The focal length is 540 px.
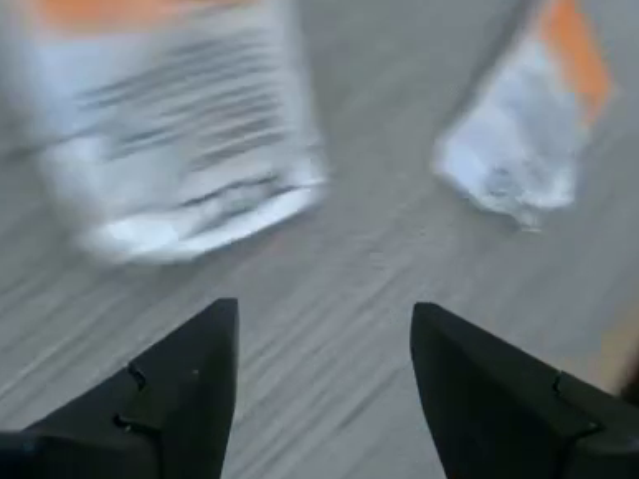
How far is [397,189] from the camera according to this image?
0.177 m

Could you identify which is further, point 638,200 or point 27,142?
point 638,200

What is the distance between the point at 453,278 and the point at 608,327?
13.6 centimetres

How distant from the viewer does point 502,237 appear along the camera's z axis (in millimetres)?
216

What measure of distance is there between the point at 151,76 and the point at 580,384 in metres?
0.106

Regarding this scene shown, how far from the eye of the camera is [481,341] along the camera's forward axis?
0.287 feet

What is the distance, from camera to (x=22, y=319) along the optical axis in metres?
0.118

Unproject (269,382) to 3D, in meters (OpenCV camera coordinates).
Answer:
(-0.016, 0.044, 0.165)

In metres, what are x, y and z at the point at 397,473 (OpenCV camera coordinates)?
(0.031, 0.093, 0.215)

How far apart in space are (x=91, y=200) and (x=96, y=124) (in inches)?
0.69

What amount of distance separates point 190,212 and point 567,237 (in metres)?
0.178

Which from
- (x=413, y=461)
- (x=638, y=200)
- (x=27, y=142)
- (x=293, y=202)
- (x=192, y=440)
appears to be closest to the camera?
(x=192, y=440)

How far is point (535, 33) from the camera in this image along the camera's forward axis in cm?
19.6

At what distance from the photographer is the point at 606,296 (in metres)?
0.279

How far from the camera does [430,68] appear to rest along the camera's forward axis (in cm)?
17.2

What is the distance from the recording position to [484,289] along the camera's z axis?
217 millimetres

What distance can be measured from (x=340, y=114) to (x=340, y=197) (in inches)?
0.97

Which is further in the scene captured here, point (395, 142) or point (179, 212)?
point (395, 142)

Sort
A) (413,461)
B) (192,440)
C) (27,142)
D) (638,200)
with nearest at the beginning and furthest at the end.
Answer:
1. (192,440)
2. (27,142)
3. (413,461)
4. (638,200)

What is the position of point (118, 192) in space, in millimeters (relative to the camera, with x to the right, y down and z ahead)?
(-48, -11, 124)

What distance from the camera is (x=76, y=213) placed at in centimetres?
12.0

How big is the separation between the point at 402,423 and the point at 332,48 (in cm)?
14.1

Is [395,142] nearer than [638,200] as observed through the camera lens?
Yes
